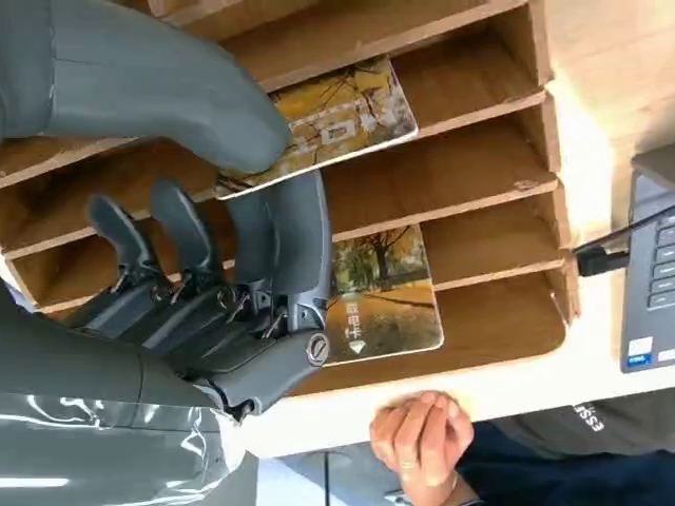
range to the spot at <400, 452> (centimetres):
52
the spot at <451, 391> camera distance (centimetres):
55
the spot at <443, 430> camera distance (centimetres):
52
distance camera to the spot at <441, 385> (centimetres):
54
the spot at <400, 452>–the spot at <443, 430> distance (centimetres):
5
estimated depth of the spot at <408, 430> (centimetres):
52
distance between the spot at <451, 391> and the spot at <390, 430> (centimetres):
9
